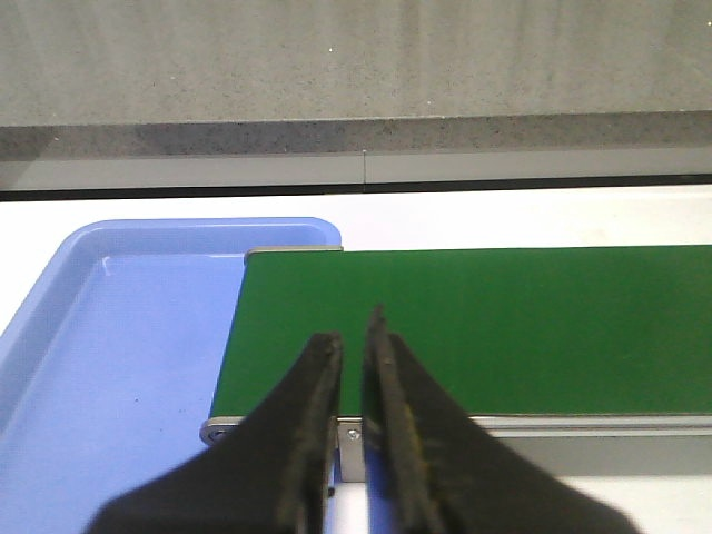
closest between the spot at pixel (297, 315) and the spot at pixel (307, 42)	The spot at pixel (297, 315)
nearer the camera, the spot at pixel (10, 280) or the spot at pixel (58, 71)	The spot at pixel (10, 280)
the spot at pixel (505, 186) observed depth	61.8 cm
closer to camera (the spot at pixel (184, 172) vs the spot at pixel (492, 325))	The spot at pixel (492, 325)
